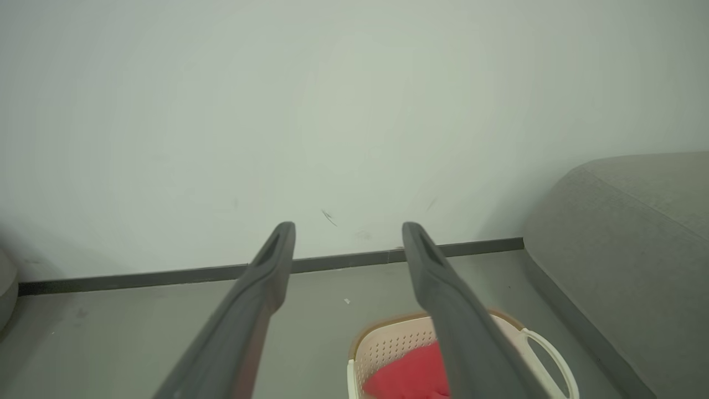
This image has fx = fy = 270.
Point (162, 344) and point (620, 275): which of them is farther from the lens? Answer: Point (162, 344)
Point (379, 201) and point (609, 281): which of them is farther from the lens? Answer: Point (379, 201)
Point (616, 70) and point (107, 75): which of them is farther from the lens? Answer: Point (616, 70)
